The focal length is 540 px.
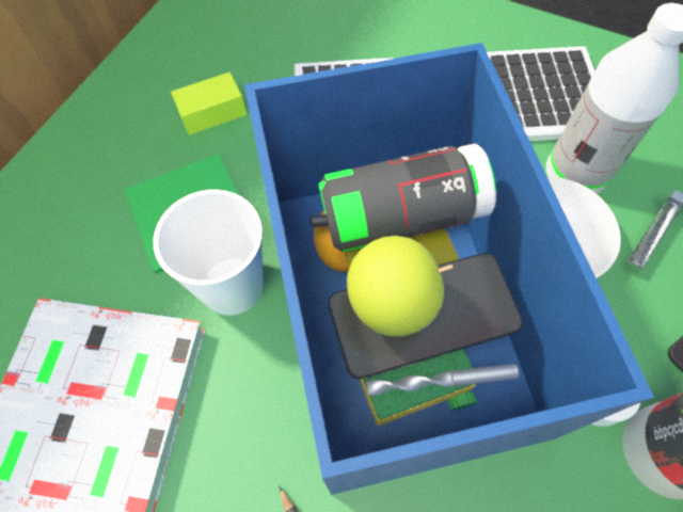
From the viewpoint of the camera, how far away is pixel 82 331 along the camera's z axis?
0.496 m

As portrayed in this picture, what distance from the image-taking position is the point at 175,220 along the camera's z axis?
0.467m

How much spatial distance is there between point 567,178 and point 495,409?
0.254 meters

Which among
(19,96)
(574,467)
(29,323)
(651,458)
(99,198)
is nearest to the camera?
(651,458)

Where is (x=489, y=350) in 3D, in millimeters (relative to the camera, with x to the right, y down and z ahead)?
(138, 88, 504)

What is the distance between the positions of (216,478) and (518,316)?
0.285 meters

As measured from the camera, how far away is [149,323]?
1.635 ft

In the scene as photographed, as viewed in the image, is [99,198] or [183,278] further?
[99,198]

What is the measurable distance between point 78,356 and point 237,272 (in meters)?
0.180

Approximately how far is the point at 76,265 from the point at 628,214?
1.889ft

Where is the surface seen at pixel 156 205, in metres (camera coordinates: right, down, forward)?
(-0.196, -0.054, 0.575)

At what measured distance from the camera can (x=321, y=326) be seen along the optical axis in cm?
51.7

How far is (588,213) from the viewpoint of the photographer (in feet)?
1.825

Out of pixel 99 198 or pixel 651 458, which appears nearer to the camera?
pixel 651 458

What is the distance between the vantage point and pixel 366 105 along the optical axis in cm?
47.6

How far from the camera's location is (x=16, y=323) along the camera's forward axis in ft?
1.722

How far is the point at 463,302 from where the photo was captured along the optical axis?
42.3 centimetres
